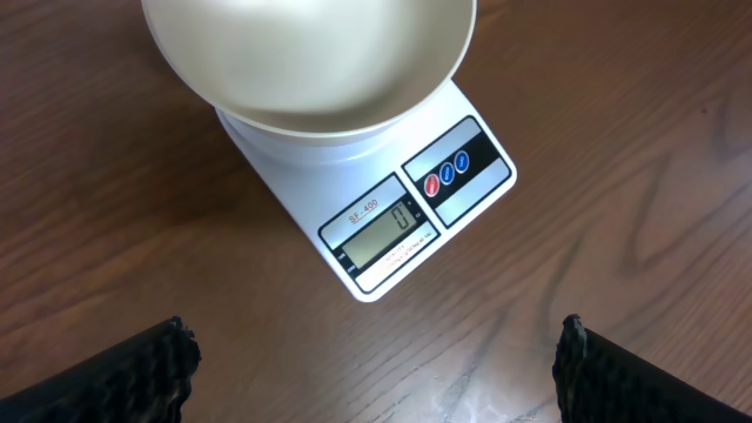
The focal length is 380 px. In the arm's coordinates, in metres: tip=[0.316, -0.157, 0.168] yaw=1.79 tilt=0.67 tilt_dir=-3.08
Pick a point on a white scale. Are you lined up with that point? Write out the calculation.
White scale: pixel (380, 195)
Spot straight below the gripper: (344, 310)
Gap right in the picture ≈ 0.021 m
Gap up in the picture ≈ 0.077 m
Picture right, in the arm's axes = (cos(yaw), sin(yaw)) = (cos(1.79), sin(1.79)) = (-0.217, 0.976)
Picture up, in the arm's axes = (-sin(yaw), cos(yaw)) = (-0.976, -0.217)
Move = gap right * picture right + gap up * picture up = 0.021 * (-0.217, 0.976) + 0.077 * (-0.976, -0.217) = (-0.080, 0.004) m
New position = tip + move = (0.316, -0.157) + (-0.080, 0.004) = (0.236, -0.153) m
Distance to move = sqrt((-0.080)^2 + 0.004^2) = 0.080 m
Lined up (within 0.02 m)? 0.080 >= 0.02, so no
